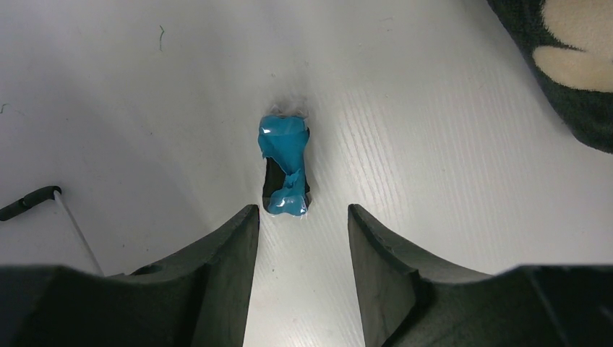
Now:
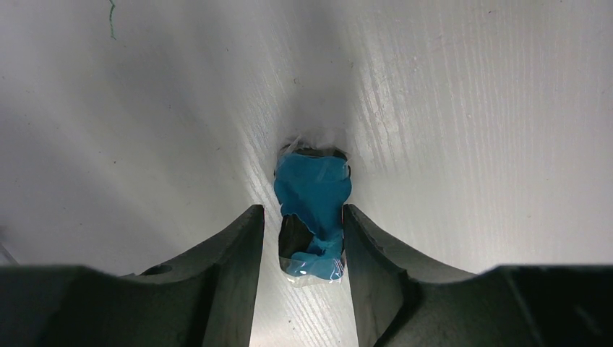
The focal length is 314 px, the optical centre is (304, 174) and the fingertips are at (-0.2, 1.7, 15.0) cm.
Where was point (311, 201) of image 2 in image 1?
[282, 149]
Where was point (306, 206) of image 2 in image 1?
[279, 153]
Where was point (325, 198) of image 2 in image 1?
[291, 146]
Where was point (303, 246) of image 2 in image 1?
[279, 186]
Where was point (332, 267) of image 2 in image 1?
[300, 203]
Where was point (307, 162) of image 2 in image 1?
[279, 121]
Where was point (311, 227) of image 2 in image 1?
[284, 168]
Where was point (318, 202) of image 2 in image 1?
[287, 149]
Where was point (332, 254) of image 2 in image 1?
[298, 190]
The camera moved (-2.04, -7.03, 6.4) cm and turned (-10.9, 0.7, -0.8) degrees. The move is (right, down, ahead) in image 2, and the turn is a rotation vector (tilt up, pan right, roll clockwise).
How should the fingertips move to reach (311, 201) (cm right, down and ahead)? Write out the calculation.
Match in image 1: (282, 149)
Lens distortion: small
Corrected for the turn = (282, 149) rotated by (10.9, -0.7, 0.8) degrees = (278, 87)
Shift in y = 87 - 201 = -114 px
Pixels from centre = 87 - 174 = -87 px
Depth = (focal length × move down - pixels from centre × move ahead) / shift = (314 × (-7.03) - (-87) × 6.4) / (-114) = (-2207.42 - (-556.8)) / (-114) = -1650.62 / (-114) = 14.5 cm
Right of the camera = (x - centre x) × depth / focal length = (311 - 304) × 14.5 / 314 = 0.3 cm
Down from the camera = (y - centre y) × depth / focal length = (201 - 174) × 14.5 / 314 = 1.2 cm
From the fingertips = (right, down, depth) - fingertips = (0.3, 1.2, 14.5) - (-0.2, 1.7, 15.0) = (0.5, -0.5, -0.5) cm
Would closing now pinch that exact spot? yes
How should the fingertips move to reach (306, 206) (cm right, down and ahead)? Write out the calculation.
Match in image 1: (279, 153)
Lens distortion: small
Corrected for the turn = (279, 153) rotated by (10.9, -0.7, 0.8) degrees = (275, 91)
Shift in y = 91 - 206 = -115 px
Pixels from centre = 91 - 174 = -83 px
Depth = (focal length × move down - pixels from centre × move ahead) / shift = (314 × (-7.03) - (-83) × 6.4) / (-115) = (-2207.42 - (-531.2)) / (-115) = -1676.22 / (-115) = 14.6 cm
Right of the camera = (x - centre x) × depth / focal length = (306 - 304) × 14.6 / 314 = 0.1 cm
Down from the camera = (y - centre y) × depth / focal length = (206 - 174) × 14.6 / 314 = 1.5 cm
From the fingertips = (right, down, depth) - fingertips = (0.1, 1.5, 14.6) - (-0.2, 1.7, 15.0) = (0.3, -0.2, -0.4) cm
Would closing now pinch that exact spot? yes
